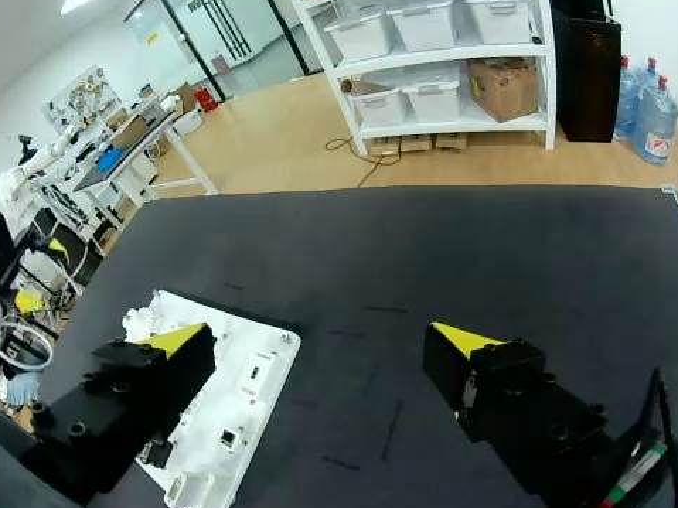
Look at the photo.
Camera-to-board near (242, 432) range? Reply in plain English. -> From where the picture was taken, the board near (242, 432) is about 0.8 feet away.
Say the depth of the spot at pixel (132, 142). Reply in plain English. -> In this image, the depth of the spot at pixel (132, 142) is roughly 4.9 feet.
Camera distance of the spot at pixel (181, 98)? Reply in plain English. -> The spot at pixel (181, 98) has a depth from the camera of 10.1 feet.
